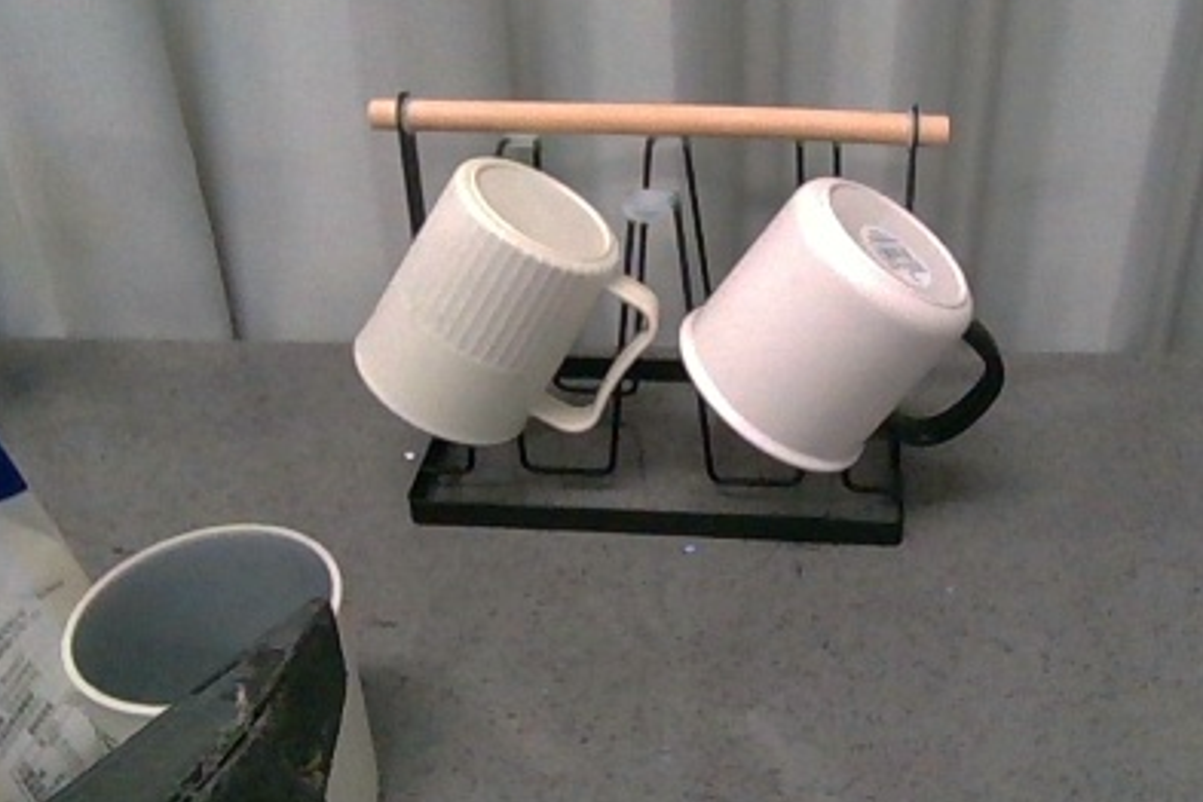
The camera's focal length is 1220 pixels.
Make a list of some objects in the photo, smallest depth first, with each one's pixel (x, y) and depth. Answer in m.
- white mug: [846, 298], 0.456 m
- white mug: [506, 270], 0.472 m
- black mug rack: [659, 460], 0.598 m

